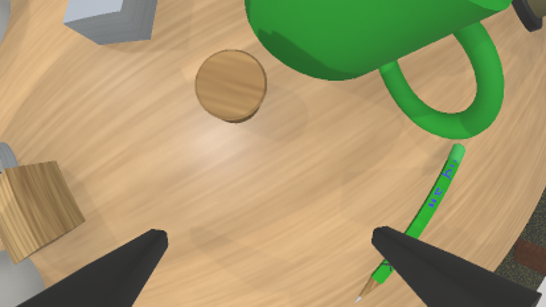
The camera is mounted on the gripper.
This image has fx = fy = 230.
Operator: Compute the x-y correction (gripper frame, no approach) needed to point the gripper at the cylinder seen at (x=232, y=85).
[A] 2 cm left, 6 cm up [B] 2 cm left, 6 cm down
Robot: [A] 2 cm left, 6 cm up
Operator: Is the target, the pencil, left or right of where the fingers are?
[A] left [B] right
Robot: [B] right
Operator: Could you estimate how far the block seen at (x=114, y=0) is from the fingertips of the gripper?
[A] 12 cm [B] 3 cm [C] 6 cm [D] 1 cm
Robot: [A] 12 cm
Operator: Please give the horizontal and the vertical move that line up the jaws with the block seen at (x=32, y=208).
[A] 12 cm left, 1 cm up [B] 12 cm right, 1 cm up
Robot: [A] 12 cm left, 1 cm up
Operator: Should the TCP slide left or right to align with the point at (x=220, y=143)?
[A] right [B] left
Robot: [B] left
